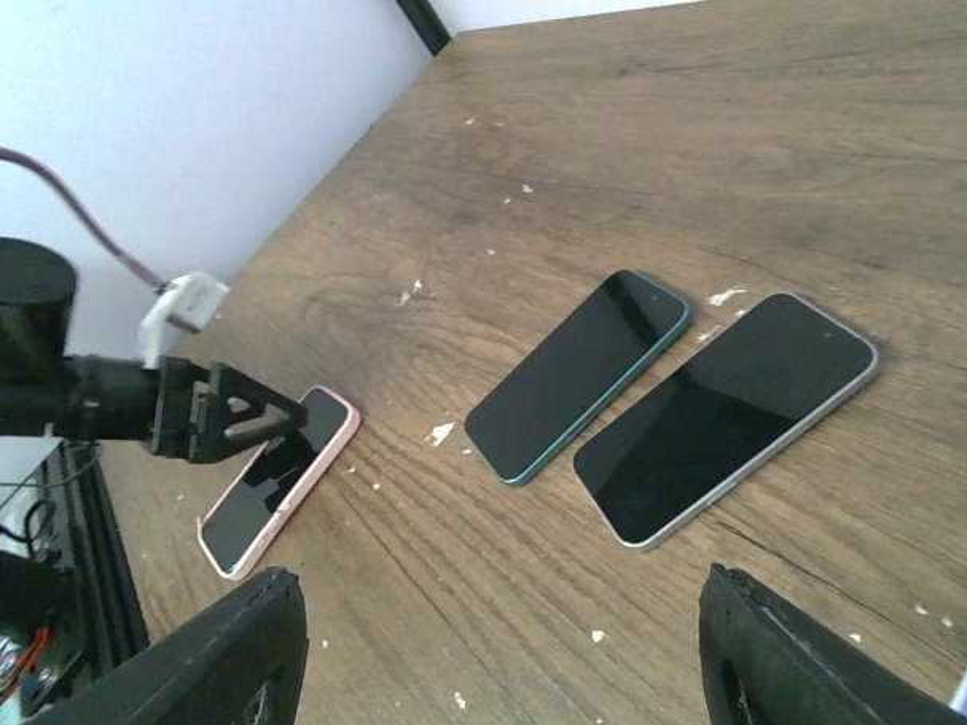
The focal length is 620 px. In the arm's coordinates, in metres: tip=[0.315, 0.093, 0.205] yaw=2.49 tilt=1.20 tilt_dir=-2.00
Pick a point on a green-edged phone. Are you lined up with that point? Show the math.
Green-edged phone: at (633, 317)
Spot straight below the gripper: below the picture
Offset right in the picture ≈ -0.013 m
Offset up in the picture ≈ 0.234 m
Picture right, in the arm's axes = (cos(yaw), sin(yaw)) = (cos(2.49), sin(2.49)) = (-0.795, 0.606)
Picture up, in the arm's axes = (-sin(yaw), cos(yaw)) = (-0.606, -0.795)
Move = offset right × picture right + offset up × picture up = -0.013 × (-0.795, 0.606) + 0.234 × (-0.606, -0.795) = (-0.131, -0.194) m
Target = tip + move = (0.315, 0.093) + (-0.131, -0.194) = (0.184, -0.101) m
Length of the move = √((-0.131)² + (-0.194)²) = 0.234 m
Lined up (within 0.02 m)? 0.234 ≥ 0.02, so no
